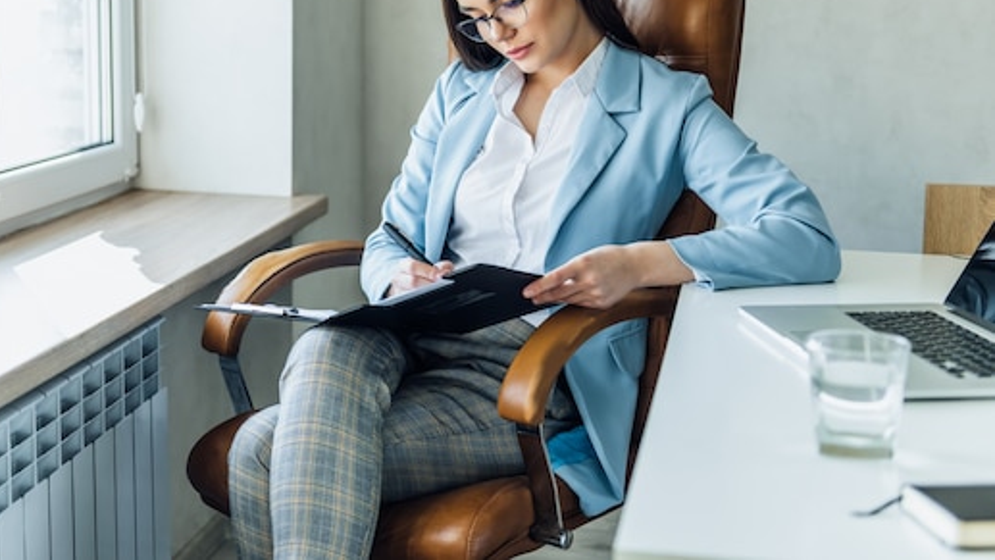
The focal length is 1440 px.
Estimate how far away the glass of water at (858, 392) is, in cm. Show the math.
Edge pixels: (859, 330), (860, 457)
True span ~ 10.0 cm
Span in pixels = sqrt((860 - 859)**2 + (457 - 330)**2) = 127 px
Depth = focal length * true span / span in pixels = 1440 * 10.0 / 127 = 113.4 cm
